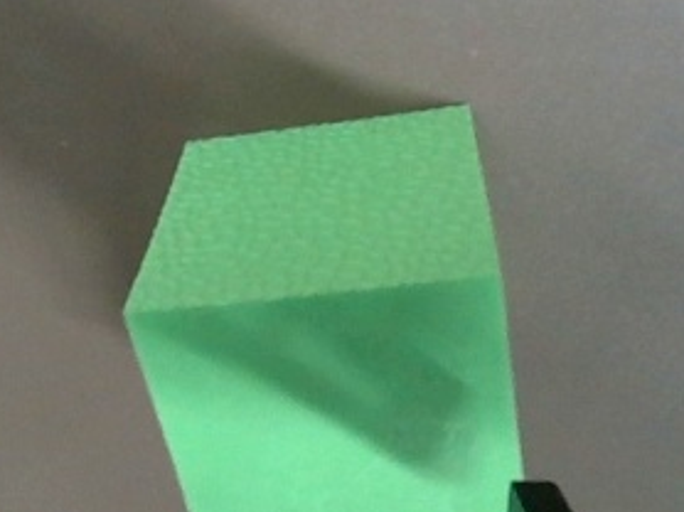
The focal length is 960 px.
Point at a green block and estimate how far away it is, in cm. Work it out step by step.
Pixel: (316, 304)
Endpoints: (143, 369), (503, 320)
Apparent span = sqrt((503 - 143)^2 + (369 - 320)^2) = 363 px
Real span ≈ 5.5 cm
Distance from the camera = focal length * real span / apparent span = 960 * 5.5 / 363 = 14.5 cm
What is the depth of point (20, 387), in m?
0.234
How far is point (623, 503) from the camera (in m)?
0.236
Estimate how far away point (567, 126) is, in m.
0.191
